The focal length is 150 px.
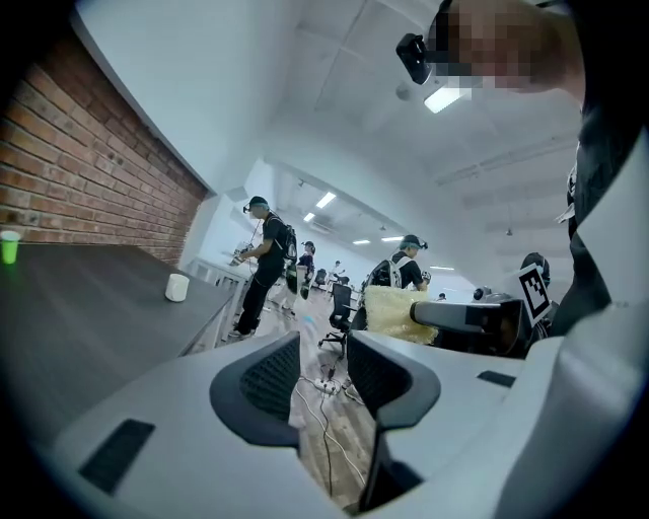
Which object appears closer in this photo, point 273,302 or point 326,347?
point 326,347

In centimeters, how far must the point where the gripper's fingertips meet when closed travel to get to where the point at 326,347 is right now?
277.3

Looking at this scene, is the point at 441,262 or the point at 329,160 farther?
the point at 441,262

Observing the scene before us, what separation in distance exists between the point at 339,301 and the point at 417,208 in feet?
7.421

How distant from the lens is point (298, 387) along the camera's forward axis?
1.317 m

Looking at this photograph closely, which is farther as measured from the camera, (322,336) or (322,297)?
(322,297)

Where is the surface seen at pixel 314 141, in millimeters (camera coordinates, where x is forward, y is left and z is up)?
(1921, 144, 1735)

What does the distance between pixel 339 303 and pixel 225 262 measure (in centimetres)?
193.1

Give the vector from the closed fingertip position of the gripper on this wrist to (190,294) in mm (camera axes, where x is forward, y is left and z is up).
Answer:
(519, 695, -124)

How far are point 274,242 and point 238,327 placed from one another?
1207 mm

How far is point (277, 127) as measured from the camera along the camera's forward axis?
174.8 centimetres

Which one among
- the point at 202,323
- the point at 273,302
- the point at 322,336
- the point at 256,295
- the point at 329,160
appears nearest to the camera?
the point at 202,323

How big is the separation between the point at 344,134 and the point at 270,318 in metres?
3.471

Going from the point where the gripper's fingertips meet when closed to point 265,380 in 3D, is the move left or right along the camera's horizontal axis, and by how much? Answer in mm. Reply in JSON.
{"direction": "left", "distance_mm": 38}

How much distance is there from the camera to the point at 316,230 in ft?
16.497

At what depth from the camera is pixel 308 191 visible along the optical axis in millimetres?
4165

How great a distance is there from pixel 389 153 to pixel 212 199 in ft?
9.273

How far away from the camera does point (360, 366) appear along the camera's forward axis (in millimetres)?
81

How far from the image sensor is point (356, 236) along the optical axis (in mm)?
4966

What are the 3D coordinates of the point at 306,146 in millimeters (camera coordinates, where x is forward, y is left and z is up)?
(1899, 256, 1623)

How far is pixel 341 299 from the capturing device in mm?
2750

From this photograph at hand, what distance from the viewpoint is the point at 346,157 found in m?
2.074

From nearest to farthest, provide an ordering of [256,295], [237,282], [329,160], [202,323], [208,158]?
[202,323]
[208,158]
[237,282]
[256,295]
[329,160]

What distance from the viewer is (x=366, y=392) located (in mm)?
73

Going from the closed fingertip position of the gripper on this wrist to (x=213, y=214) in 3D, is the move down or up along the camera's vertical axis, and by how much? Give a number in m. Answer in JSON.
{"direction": "up", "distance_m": 0.579}

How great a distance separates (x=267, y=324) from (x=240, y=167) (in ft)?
7.907

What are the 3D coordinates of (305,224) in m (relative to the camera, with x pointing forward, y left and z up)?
(4.967, 0.626, 1.168)
